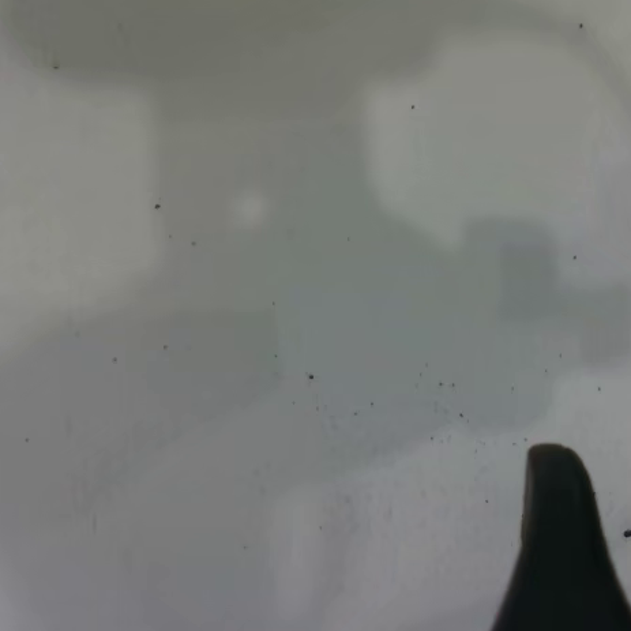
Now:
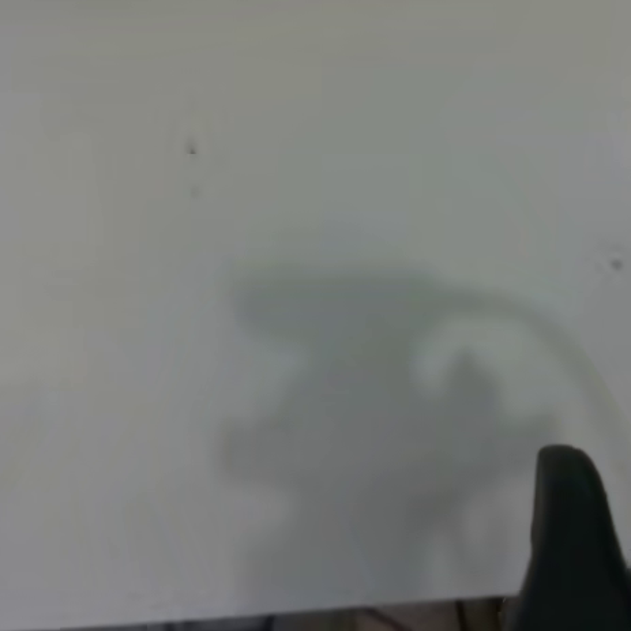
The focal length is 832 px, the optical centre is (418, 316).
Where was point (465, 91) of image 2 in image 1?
[360, 272]
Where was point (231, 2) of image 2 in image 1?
out of view
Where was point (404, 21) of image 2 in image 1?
[225, 143]
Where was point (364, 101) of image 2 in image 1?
[160, 308]
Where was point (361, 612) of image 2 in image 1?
out of view
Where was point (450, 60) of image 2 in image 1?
[327, 215]
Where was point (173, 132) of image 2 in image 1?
out of view
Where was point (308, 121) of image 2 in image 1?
[47, 359]
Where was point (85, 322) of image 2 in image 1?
out of view
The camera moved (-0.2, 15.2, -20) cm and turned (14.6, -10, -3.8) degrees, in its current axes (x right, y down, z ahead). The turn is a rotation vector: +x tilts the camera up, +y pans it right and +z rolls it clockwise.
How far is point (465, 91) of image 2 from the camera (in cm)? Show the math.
In image 1: (360, 272)
Lens distortion: small
Without the rotation = (360, 272) rotated by (-14.6, 10, 3.8) degrees = (503, 488)
Disparity in y = 488 - 91 = 397 px
Pixels from centre = 488 - 316 = 172 px
Depth = (focal length * move down - pixels from centre * move ahead) / disparity = (832 * 15.2 - 172 * (-20)) / 397 = (12646.4 - (-3440)) / 397 = 16086.4 / 397 = 40.5 cm
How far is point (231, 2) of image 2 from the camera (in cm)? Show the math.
In image 1: out of view, so can't triangulate
Depth by eye ~ 40.2 cm
